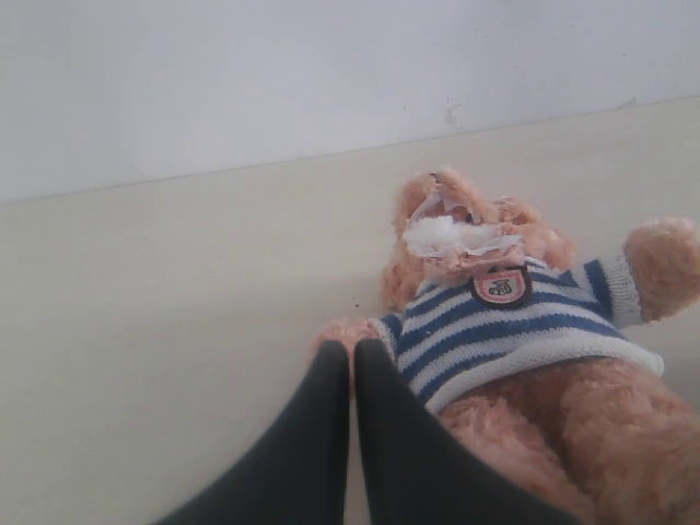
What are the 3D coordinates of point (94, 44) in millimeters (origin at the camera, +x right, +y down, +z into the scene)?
(-261, -200, 561)

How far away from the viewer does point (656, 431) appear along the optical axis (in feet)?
0.668

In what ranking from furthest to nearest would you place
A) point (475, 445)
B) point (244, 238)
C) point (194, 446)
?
point (244, 238) > point (194, 446) > point (475, 445)

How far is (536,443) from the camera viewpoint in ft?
0.748

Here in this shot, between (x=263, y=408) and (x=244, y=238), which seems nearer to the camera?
(x=263, y=408)

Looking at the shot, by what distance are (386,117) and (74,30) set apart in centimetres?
34.6

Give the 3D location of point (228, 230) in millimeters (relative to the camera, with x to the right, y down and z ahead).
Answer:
(-123, -8, 551)

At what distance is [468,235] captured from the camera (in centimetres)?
33.5

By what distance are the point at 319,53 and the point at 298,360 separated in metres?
0.362

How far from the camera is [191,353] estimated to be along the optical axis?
15.89 inches

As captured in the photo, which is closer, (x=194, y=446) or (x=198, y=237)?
(x=194, y=446)

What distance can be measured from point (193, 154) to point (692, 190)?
529mm

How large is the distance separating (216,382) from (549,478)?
23.5 centimetres

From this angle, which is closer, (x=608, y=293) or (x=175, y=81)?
(x=608, y=293)

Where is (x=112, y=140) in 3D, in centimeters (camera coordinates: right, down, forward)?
(-27.2, -11.3, 62.5)

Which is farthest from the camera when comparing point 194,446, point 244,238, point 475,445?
point 244,238

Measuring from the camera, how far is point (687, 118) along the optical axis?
0.637 meters

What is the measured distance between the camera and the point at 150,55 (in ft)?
1.884

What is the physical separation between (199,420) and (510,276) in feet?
0.707

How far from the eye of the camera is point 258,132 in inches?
25.35

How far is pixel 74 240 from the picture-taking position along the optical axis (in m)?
0.573

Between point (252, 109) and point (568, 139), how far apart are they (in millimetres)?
369

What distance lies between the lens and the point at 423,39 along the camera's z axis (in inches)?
23.89
